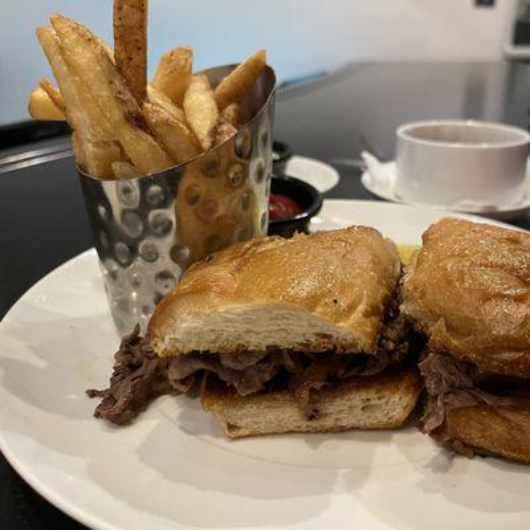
[request] What is the maximum extent of the french dip sandwich near (280, 338), in inches?
[reply] 6 in.
[request] What is the true length of the perforated metal cup near (182, 211), not its size in pixels, in inches?
[reply] 5 in.
[request] Judging by the image, how wide do you think the perforated metal cup near (182, 211) is, in inches?
[reply] 3 in.
